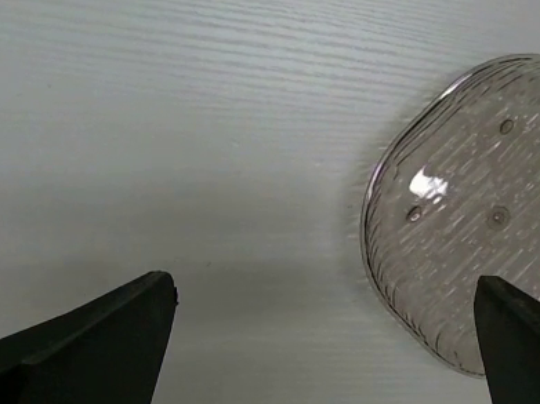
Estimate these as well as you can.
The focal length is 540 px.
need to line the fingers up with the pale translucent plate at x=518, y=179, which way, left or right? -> right
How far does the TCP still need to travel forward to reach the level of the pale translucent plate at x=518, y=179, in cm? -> 10.8 centimeters
